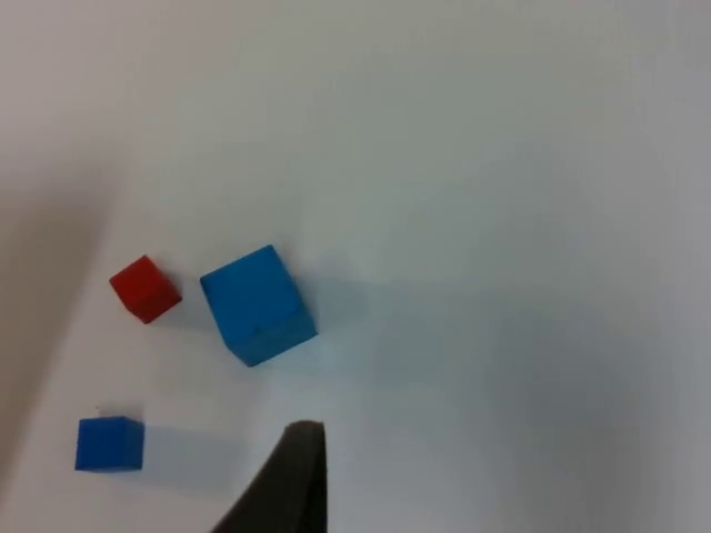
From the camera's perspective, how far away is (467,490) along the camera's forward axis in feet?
1.278

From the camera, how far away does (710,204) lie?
441mm

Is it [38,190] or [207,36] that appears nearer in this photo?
[38,190]

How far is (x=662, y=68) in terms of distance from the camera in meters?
0.488

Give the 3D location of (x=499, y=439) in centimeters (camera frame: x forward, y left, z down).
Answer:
(39.9, -8.5, 9.0)

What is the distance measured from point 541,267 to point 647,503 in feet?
0.497

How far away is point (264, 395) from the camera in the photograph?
427 millimetres

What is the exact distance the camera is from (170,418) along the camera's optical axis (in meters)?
0.429

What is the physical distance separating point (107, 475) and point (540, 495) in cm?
25.9

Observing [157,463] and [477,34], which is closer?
[157,463]

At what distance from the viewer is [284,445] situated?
0.104 metres

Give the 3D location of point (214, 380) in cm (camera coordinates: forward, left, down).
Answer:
(43.5, 8.9, 6.1)

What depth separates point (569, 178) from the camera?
0.462 metres

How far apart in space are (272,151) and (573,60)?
0.231 m

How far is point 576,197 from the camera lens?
0.456 m

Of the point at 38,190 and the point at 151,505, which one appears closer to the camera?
the point at 151,505

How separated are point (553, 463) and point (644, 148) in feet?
0.739

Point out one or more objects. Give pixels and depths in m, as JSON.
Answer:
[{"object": "small blue block", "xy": [109, 443], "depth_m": 0.399}, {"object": "big blue block", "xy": [257, 304], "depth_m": 0.399}, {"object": "small red block", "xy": [144, 289], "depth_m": 0.436}]
